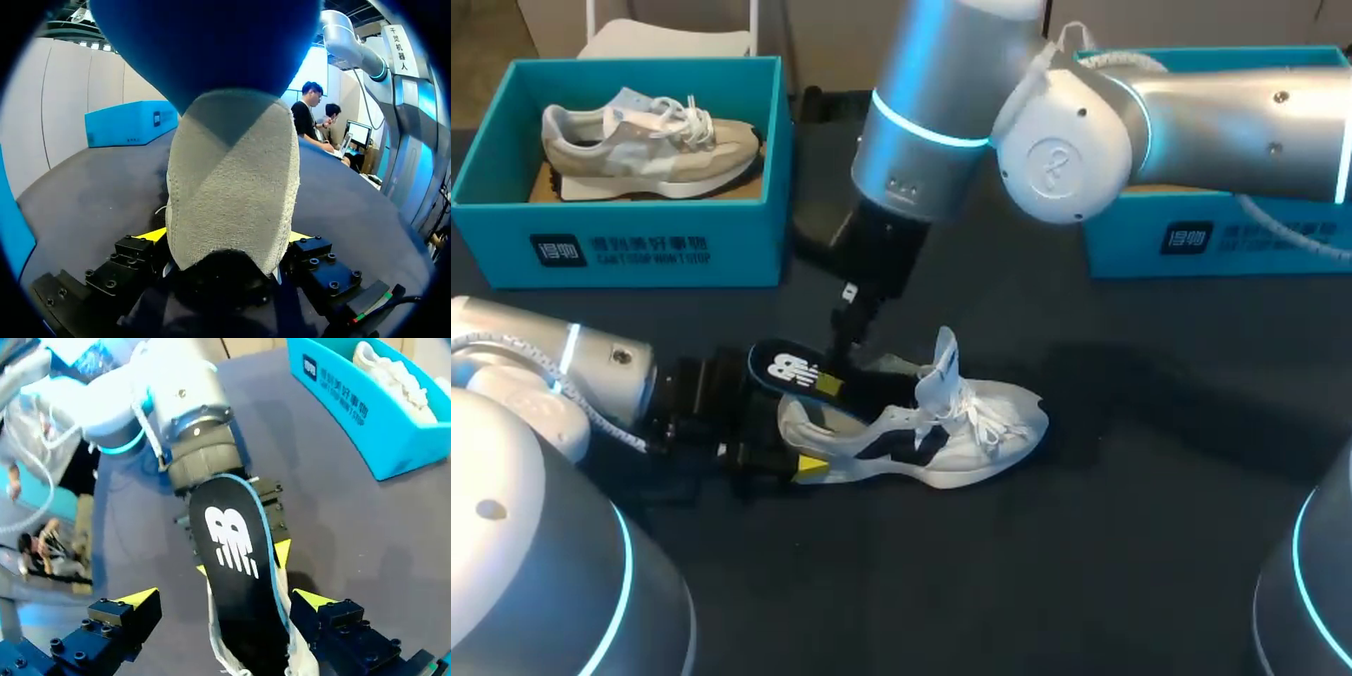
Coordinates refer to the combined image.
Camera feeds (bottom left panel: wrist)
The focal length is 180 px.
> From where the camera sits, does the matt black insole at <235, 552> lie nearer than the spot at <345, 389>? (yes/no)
yes
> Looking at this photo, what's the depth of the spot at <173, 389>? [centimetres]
Approximately 17.5 cm.
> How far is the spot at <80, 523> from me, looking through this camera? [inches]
About 67.7 in from the camera.
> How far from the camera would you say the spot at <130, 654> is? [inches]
It's about 2.2 in away.
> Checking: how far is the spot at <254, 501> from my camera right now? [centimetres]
I'd estimate 12.3 cm.
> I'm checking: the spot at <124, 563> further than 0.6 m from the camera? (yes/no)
no
